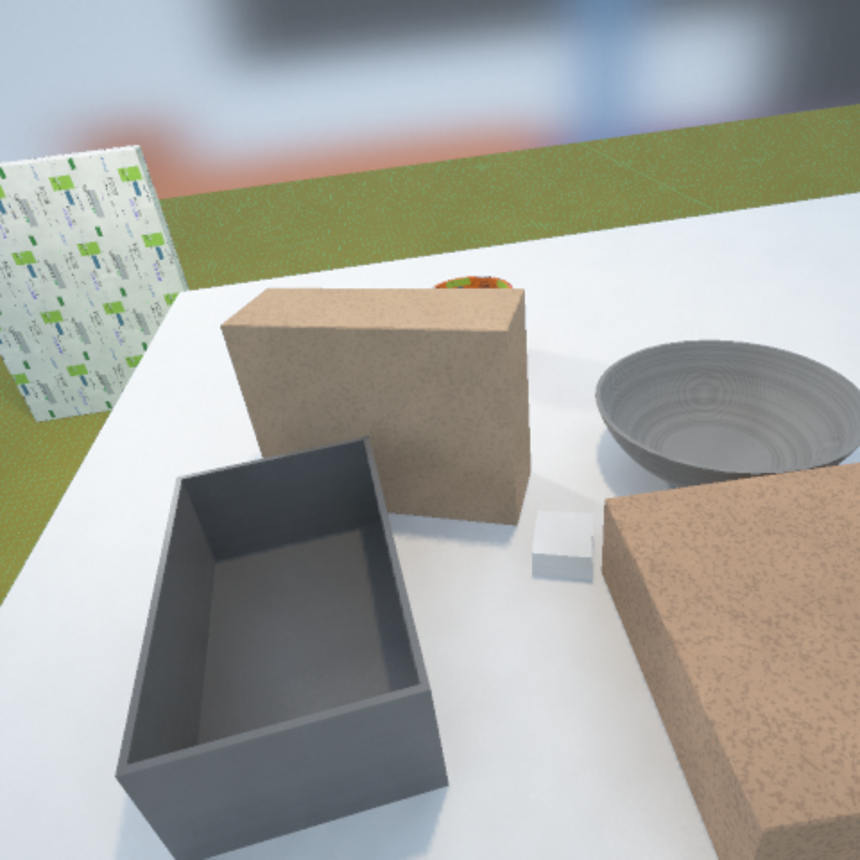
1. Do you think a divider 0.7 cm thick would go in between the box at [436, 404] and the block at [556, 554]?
yes
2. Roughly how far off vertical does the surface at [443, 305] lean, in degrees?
90°
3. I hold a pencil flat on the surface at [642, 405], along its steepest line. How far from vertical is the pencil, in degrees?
43°
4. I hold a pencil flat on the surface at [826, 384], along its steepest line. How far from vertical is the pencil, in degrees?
23°
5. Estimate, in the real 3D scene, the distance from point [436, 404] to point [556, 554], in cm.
10.6 cm
